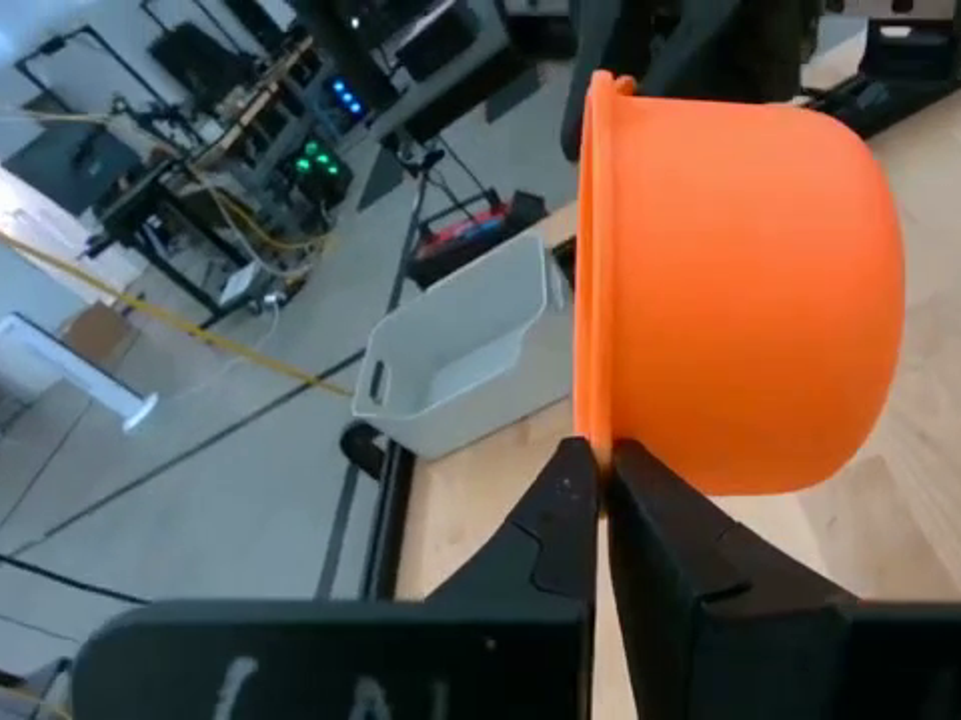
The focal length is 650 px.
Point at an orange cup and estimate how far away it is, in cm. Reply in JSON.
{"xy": [743, 307], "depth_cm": 10.0}
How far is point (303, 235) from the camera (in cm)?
444.5
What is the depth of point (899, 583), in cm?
29.8
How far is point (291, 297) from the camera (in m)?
3.966
